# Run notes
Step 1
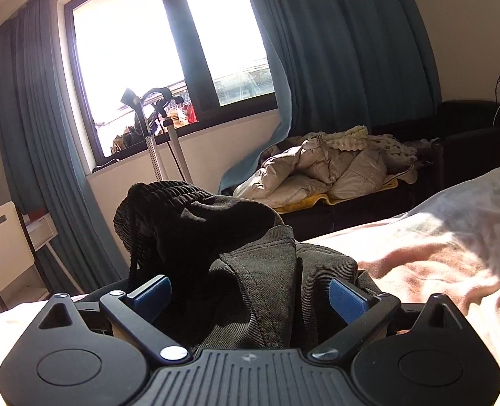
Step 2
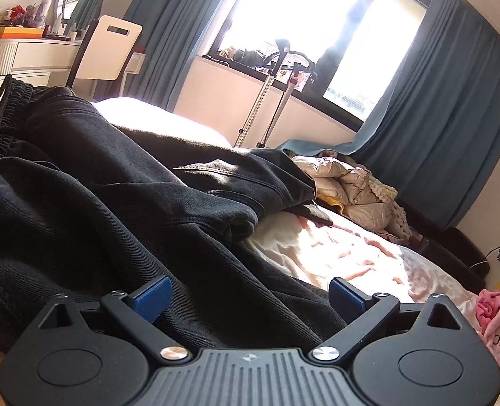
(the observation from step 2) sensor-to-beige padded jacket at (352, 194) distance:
49.4 in
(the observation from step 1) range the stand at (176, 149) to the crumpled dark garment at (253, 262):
37.6 in
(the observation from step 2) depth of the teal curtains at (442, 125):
54.2 in
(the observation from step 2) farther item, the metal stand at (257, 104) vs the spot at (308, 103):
the spot at (308, 103)
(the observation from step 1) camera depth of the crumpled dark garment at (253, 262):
7.0 in
